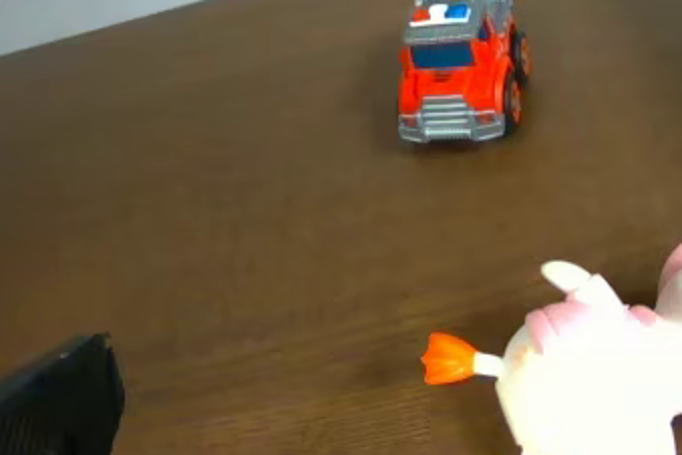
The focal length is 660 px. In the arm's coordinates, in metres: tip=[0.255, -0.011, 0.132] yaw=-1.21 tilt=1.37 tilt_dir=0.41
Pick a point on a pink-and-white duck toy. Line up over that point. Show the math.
Pink-and-white duck toy: at (606, 365)
Spot straight below the gripper: below the image
Offset right in the image ≈ 0.031 m
Offset up in the image ≈ 0.054 m
Image right, in the arm's axes = (cos(yaw), sin(yaw)) = (cos(-1.21), sin(-1.21)) = (0.353, -0.936)
Image up, in the arm's axes = (-sin(yaw), cos(yaw)) = (0.936, 0.353)
Move = offset right × image right + offset up × image up = 0.031 × (0.353, -0.936) + 0.054 × (0.936, 0.353) = (0.061, -0.010) m
Goal = tip + move = (0.255, -0.011) + (0.061, -0.010) = (0.316, -0.021) m
Distance to move = √(0.061² + (-0.010)²) = 0.062 m
Lined up already (within 0.02 m)? 0.062 ≥ 0.02, so no
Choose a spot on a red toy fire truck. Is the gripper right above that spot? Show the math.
Red toy fire truck: at (463, 55)
Spot straight below the gripper: below the image
Offset right in the image ≈ -0.003 m
Offset up in the image ≈ 0.224 m
Image right, in the arm's axes = (cos(yaw), sin(yaw)) = (cos(-1.21), sin(-1.21)) = (0.353, -0.936)
Image up, in the arm's axes = (-sin(yaw), cos(yaw)) = (0.936, 0.353)
Move = offset right × image right + offset up × image up = -0.003 × (0.353, -0.936) + 0.224 × (0.936, 0.353) = (0.209, 0.082) m
Goal = tip + move = (0.255, -0.011) + (0.209, 0.082) = (0.464, 0.071) m
Distance to move = √(0.209² + 0.082²) = 0.225 m
Lined up (within 0.02 m)? 0.225 ≥ 0.02, so no
